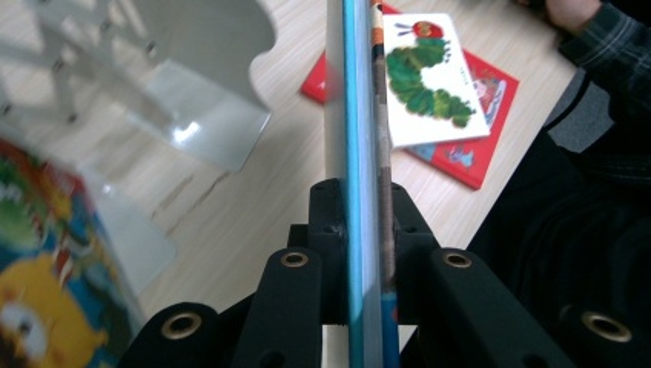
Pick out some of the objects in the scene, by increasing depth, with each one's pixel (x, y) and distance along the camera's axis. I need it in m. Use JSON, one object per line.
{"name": "colorful picture book", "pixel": [66, 301], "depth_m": 0.234}
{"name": "white metal bookend", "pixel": [180, 69], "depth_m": 0.379}
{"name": "white caterpillar book", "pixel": [430, 92], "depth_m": 0.403}
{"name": "red book", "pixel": [469, 161], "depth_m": 0.405}

